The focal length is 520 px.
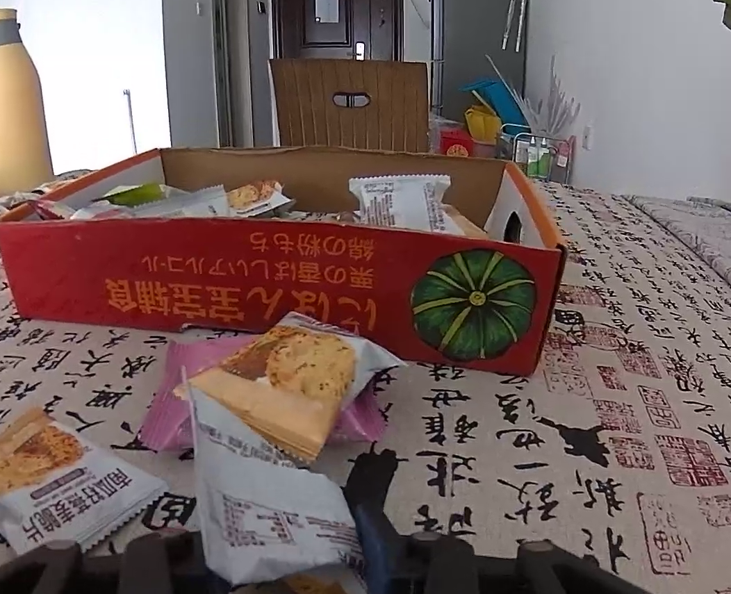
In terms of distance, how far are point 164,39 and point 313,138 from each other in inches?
74.83

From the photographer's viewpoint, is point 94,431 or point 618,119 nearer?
point 94,431

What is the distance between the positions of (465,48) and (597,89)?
1.380 meters

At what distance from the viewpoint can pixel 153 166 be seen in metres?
0.458

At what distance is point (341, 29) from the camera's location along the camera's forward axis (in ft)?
14.493

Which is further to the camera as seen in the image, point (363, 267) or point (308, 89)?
point (308, 89)

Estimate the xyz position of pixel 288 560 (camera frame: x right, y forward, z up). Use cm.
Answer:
(-1.5, 9.5, -5.3)

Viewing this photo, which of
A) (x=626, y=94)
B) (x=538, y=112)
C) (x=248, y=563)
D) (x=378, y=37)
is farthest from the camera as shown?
(x=378, y=37)

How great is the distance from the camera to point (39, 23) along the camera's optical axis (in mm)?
2379

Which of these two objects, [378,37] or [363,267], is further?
[378,37]

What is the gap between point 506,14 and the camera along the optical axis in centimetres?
271.2

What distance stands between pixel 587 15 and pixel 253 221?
82.44 inches

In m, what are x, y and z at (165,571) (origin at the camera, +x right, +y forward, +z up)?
(-0.031, 0.068, -0.042)

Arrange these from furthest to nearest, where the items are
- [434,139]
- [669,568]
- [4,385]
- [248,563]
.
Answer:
1. [434,139]
2. [4,385]
3. [669,568]
4. [248,563]

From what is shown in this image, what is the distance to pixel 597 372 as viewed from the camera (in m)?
0.268

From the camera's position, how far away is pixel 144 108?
104.31 inches

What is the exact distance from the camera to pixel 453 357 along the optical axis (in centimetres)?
26.0

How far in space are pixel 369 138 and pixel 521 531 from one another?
3.974 ft

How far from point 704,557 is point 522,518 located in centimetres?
8.2

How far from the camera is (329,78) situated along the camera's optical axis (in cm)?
123.4

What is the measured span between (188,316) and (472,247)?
0.507 feet

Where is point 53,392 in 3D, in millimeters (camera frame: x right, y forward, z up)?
(-158, 226, -44)

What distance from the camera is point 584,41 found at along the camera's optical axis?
1.791 m
